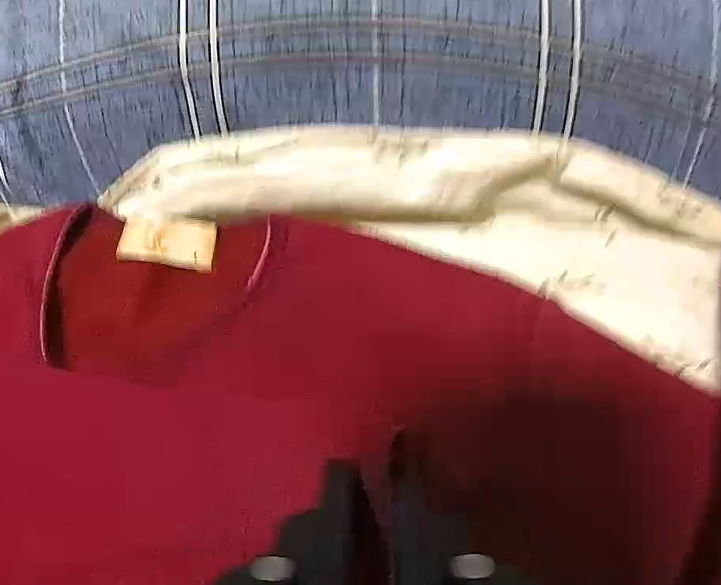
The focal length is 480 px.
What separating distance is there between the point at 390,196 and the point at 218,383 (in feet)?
0.346

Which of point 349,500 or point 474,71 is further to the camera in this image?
point 474,71

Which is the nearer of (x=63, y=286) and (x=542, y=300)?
(x=542, y=300)

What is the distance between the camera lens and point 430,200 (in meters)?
0.203

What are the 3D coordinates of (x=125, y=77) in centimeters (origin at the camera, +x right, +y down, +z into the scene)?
(-11.1, -10.6, 19.6)

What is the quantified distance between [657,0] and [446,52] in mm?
103

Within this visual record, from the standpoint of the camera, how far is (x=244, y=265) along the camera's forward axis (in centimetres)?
18.7

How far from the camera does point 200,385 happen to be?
146 mm

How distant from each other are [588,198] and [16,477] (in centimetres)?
25.8

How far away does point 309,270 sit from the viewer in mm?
177

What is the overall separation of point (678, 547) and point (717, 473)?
0.087 ft

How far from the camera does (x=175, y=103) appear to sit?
0.663 feet

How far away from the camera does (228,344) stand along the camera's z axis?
15.7cm

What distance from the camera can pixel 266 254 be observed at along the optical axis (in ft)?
0.602

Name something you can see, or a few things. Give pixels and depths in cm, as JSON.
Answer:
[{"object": "red shirt", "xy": [198, 440], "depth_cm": 13.2}]

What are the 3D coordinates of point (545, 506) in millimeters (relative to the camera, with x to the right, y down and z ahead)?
(50, 57, 114)

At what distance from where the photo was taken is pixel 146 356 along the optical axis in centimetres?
15.8
